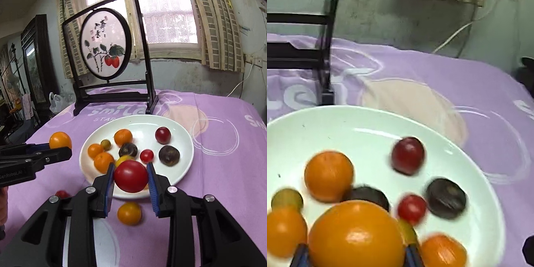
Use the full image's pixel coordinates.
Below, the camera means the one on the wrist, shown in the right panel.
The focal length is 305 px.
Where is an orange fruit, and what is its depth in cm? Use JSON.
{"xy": [356, 246], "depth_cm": 10.1}
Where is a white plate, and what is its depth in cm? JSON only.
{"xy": [276, 150], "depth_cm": 30.0}
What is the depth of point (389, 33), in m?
1.04
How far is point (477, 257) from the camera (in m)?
0.25
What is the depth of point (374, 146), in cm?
34.4
